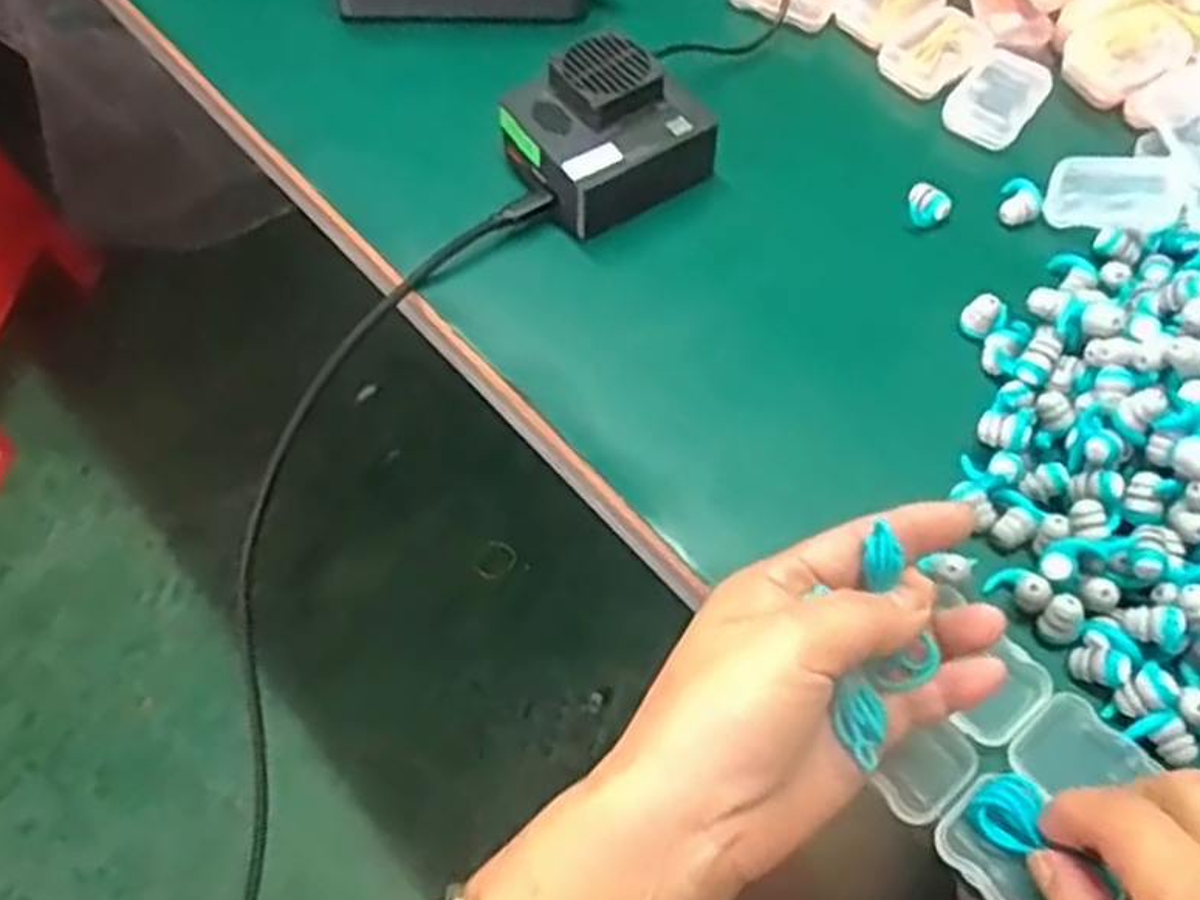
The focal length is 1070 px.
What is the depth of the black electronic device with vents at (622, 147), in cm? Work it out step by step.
Edge pixels: (557, 52), (673, 197)
True size ≈ 8.5 cm
Size in the image = sqrt((673 - 557)^2 + (197 - 52)^2) = 186 px
Distance from the camera = focal length * true size / size in the image = 1070 * 8.5 / 186 = 48.9 cm
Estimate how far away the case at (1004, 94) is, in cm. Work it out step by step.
Edge pixels: (1026, 58), (964, 140)
True size ≈ 5.1 cm
Size in the image = sqrt((1026 - 964)^2 + (140 - 58)^2) = 103 px
Distance from the camera = focal length * true size / size in the image = 1070 * 5.1 / 103 = 53.0 cm
